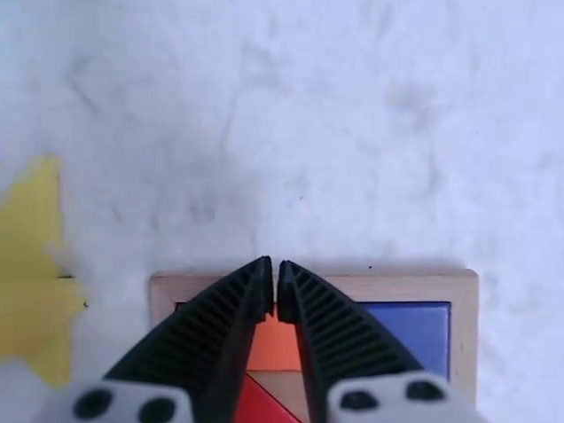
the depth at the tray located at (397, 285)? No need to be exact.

Around 143 millimetres

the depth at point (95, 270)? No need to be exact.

Around 161 millimetres

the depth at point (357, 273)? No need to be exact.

Around 149 millimetres

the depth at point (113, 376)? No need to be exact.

Around 81 millimetres

